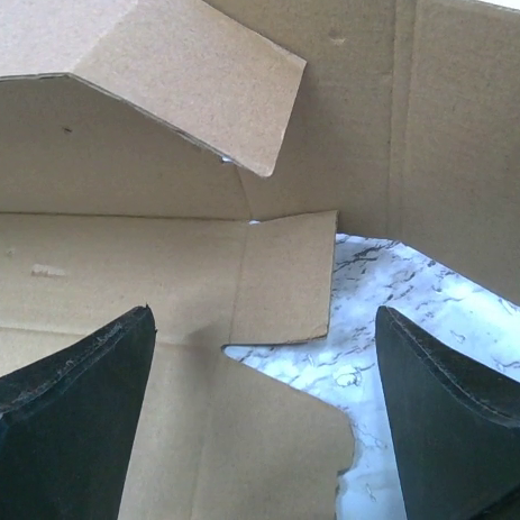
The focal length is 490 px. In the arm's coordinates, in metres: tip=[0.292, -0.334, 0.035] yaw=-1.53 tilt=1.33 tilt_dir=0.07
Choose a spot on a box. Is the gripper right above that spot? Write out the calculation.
Box: pixel (94, 154)
Spot straight below the gripper: (273, 336)
Error right in the image: about -0.054 m
Error up in the image: about 0.053 m
Image right, in the arm's axes = (cos(yaw), sin(yaw)) = (cos(-1.53), sin(-1.53)) = (0.041, -0.999)
Image up, in the arm's axes = (-sin(yaw), cos(yaw)) = (0.999, 0.041)
Move = error right * image right + error up * image up = -0.054 * (0.041, -0.999) + 0.053 * (0.999, 0.041) = (0.051, 0.056) m
New position = tip + move = (0.292, -0.334) + (0.051, 0.056) = (0.343, -0.278) m
Distance to move = sqrt(0.051^2 + 0.056^2) = 0.076 m
Lined up (within 0.02 m)? 0.076 >= 0.02, so no
